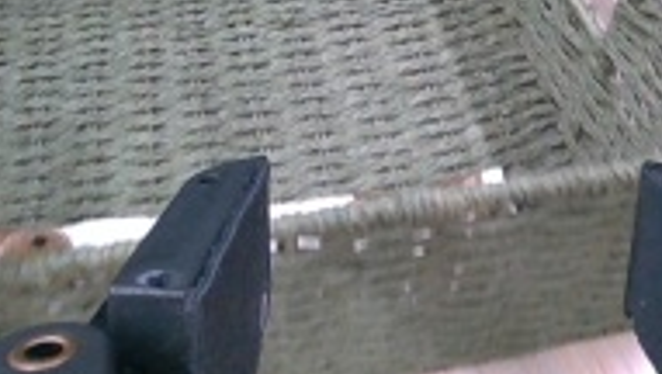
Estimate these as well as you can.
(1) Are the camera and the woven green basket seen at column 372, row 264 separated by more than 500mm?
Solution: No.
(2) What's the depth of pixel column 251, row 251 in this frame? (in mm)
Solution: 88mm.
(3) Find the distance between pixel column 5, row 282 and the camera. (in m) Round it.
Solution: 0.18m.
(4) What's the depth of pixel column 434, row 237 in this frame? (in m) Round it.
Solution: 0.19m.
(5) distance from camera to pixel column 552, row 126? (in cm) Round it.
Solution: 35cm.
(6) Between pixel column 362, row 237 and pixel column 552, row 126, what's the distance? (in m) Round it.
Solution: 0.19m.
